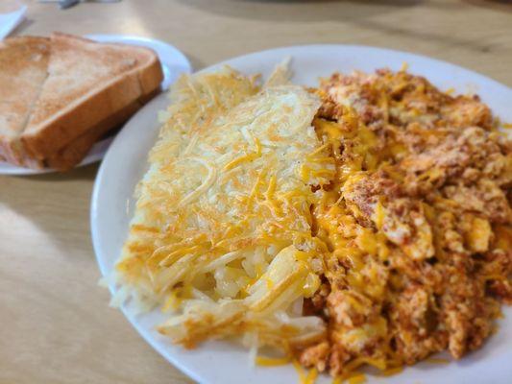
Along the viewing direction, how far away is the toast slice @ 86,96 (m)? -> 0.437
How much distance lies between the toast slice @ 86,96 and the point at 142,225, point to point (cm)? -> 12.6
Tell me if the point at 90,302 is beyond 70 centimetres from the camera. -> No.
